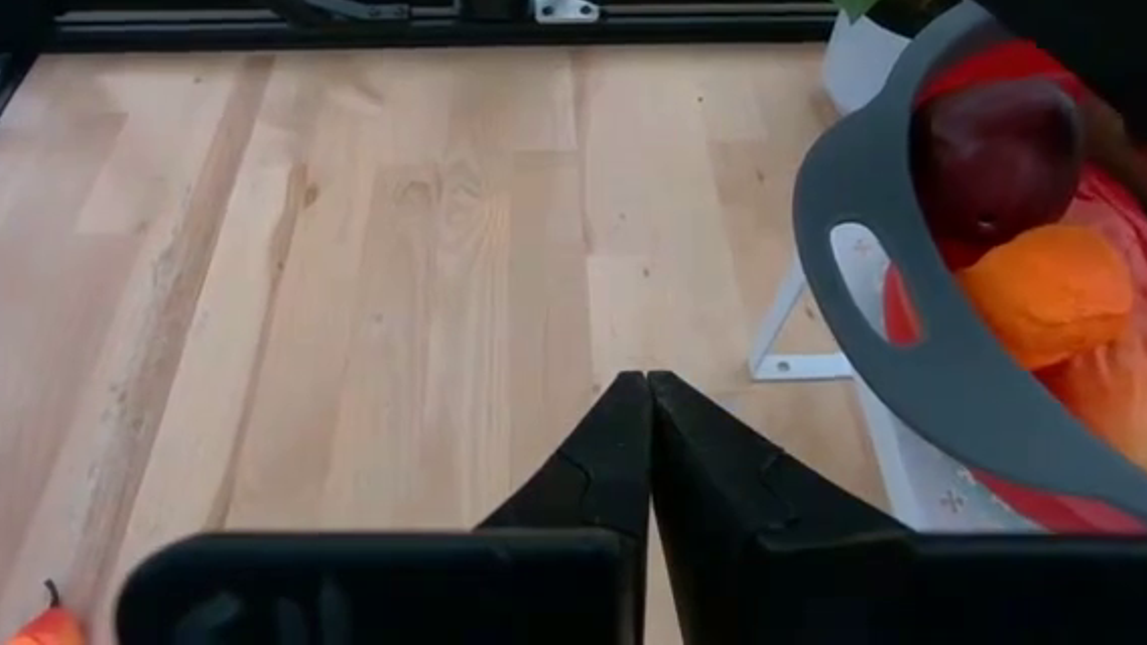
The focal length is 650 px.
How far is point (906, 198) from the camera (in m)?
0.156
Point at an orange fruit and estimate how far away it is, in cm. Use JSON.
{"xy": [1047, 293], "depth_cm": 14.9}
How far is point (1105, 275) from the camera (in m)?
0.150
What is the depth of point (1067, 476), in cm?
12.0
